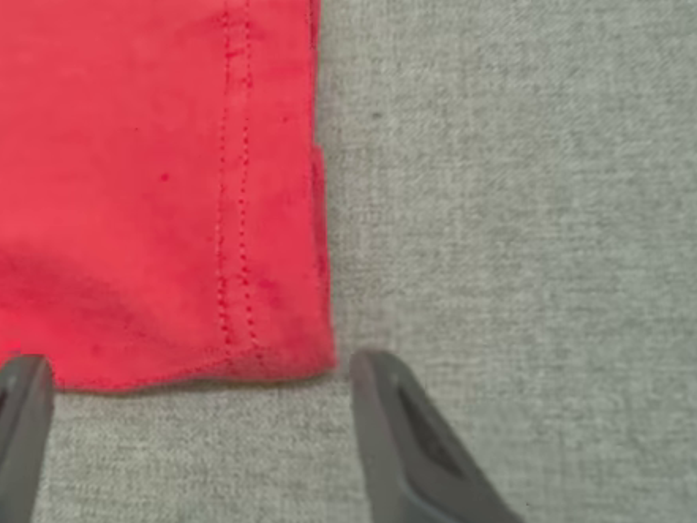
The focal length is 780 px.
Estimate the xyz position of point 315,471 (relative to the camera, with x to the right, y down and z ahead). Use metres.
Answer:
(-0.005, 0.035, 0.128)

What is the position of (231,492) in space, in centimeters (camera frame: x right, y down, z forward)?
(-1.9, 3.9, 12.9)

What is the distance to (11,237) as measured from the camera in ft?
0.476

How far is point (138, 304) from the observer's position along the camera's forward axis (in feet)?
0.449

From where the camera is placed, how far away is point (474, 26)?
0.518 ft

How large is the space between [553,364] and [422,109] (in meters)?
0.052

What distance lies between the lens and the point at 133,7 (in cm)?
17.2

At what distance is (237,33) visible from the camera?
16.1cm

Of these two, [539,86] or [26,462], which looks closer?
[26,462]

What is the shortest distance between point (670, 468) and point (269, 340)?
0.202 ft

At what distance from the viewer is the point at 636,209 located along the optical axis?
0.137 m

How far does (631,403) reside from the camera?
125 mm

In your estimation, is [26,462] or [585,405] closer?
[26,462]

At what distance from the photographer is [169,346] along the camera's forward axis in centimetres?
13.5

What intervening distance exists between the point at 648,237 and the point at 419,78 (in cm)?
4.9

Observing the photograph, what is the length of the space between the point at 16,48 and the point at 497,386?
13.0cm

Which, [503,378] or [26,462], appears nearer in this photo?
[26,462]

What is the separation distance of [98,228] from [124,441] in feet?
0.136

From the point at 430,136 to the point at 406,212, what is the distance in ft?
0.051

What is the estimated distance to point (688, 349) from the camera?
12.7 cm

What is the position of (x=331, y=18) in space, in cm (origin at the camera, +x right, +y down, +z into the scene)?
(-0.4, -4.9, 16.4)
